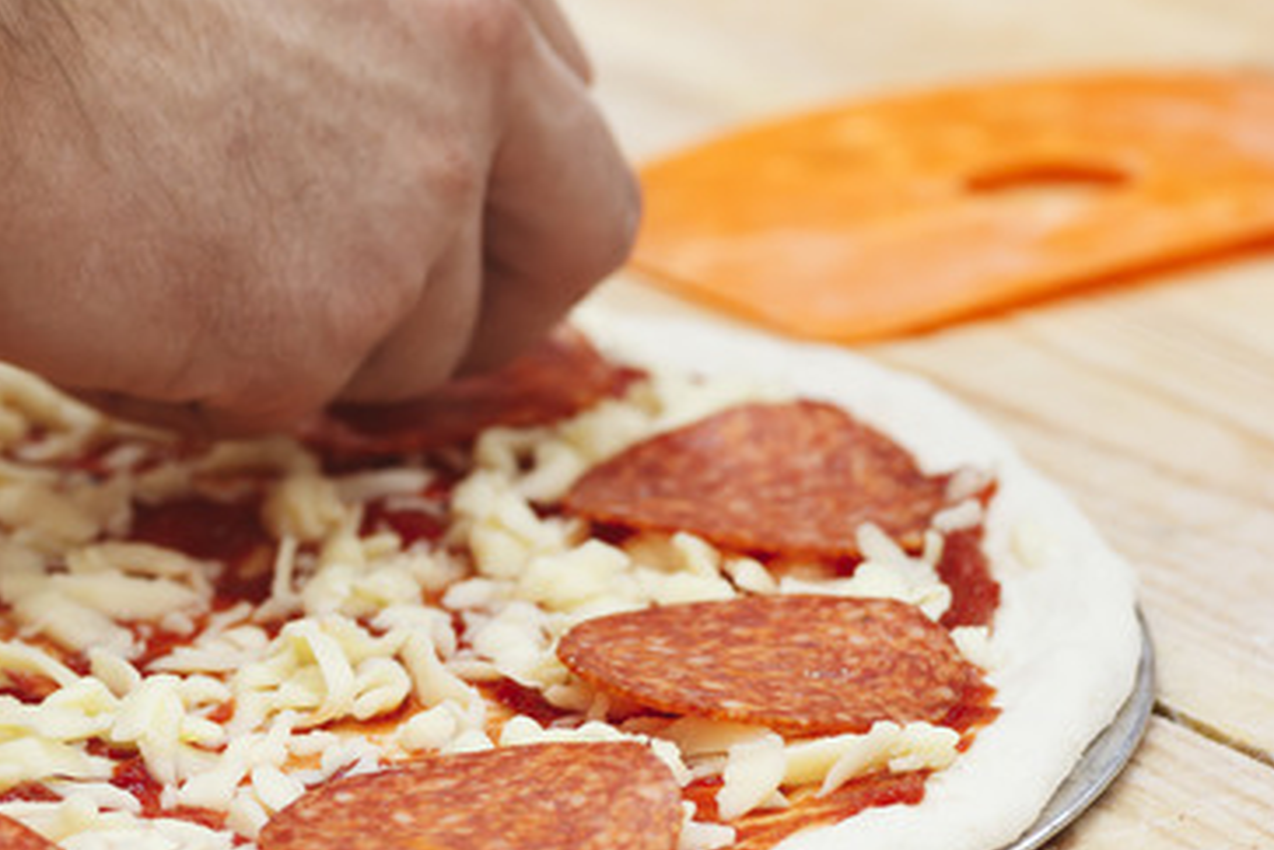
I need to know: is the pepperoni slice at pixel [495, 830] over 120cm from the camera?
[A] Yes
[B] No

[B] No

i need the depth for the spot at pixel [442, 89]
[A] 42.7cm
[B] 73.9cm
[C] 127.9cm

[B] 73.9cm

I need to know if the spot at pixel [194, 725] is closer than 30cm to the camera.
[A] Yes
[B] No

[B] No

I'd like the distance from the camera to the spot at pixel [148, 110].
[A] 71.4cm
[B] 34.4cm

[A] 71.4cm

